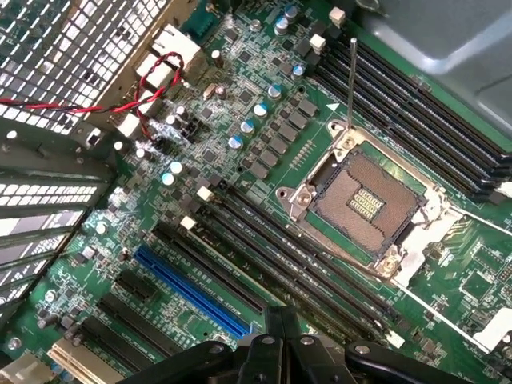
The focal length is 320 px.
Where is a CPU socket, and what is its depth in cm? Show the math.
Location: (364, 201)
Endpoints: (330, 251), (403, 158)
Apparent span = √((403 − 330)² + (251 − 158)²) = 118 px
True span ≈ 7.9 cm
Distance from the camera = focal length × true span ÷ apparent span = 320 × 7.9 ÷ 118 = 21.4 cm
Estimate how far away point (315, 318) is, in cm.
20.6
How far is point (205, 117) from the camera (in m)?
0.213
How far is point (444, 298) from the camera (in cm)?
20.9
